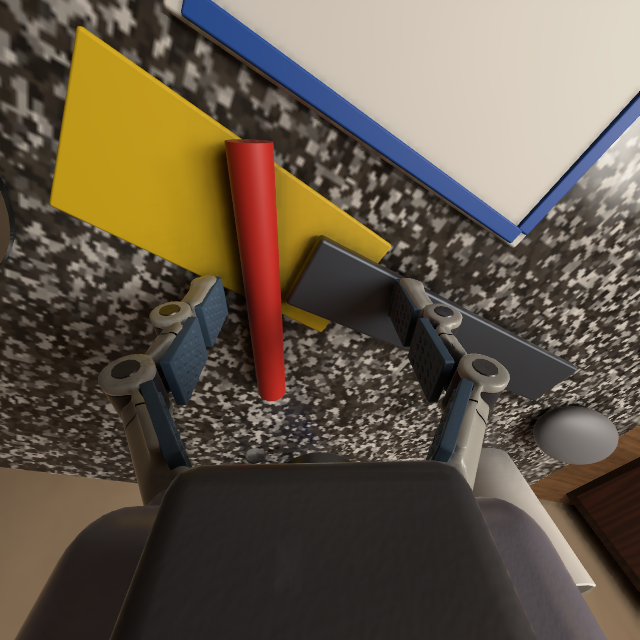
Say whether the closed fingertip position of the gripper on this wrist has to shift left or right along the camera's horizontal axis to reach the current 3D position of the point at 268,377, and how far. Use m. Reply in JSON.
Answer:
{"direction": "left", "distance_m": 0.025}

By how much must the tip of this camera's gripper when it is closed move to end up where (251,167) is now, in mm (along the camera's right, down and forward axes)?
(-20, -48, -37)

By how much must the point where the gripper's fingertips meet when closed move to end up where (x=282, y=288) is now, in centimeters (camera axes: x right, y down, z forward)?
(-1.5, -1.0, 1.4)

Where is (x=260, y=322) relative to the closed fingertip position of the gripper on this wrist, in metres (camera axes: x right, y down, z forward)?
(-0.025, 0.008, 0.004)

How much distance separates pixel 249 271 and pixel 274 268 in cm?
1.1

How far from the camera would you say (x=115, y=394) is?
8.2 cm

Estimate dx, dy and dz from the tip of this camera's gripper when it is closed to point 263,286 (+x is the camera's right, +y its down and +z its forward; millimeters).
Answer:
(-21, -9, -8)

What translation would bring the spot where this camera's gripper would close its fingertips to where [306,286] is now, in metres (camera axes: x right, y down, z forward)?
(-0.002, -0.010, 0.004)

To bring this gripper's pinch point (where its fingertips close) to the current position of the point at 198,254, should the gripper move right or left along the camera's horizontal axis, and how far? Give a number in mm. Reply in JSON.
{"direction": "left", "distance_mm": 54}

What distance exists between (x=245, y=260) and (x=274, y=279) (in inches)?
0.62

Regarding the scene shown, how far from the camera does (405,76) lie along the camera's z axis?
10.6 cm

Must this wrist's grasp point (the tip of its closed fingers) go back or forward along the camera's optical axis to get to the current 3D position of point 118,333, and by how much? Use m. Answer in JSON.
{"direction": "forward", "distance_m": 0.023}

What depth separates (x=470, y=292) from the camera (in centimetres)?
17.2

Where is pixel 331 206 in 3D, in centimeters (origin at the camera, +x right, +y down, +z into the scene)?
(0.5, -5.3, 13.1)

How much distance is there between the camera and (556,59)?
108 mm

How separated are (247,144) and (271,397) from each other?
0.136 m

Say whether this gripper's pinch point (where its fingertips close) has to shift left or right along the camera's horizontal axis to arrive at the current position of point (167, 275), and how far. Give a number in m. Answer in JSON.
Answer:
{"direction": "left", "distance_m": 0.073}

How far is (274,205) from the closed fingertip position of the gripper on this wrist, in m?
0.048

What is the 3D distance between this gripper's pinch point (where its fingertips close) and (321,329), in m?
0.036

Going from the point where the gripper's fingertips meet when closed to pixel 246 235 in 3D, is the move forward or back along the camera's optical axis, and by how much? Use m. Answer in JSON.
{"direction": "back", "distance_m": 0.022}
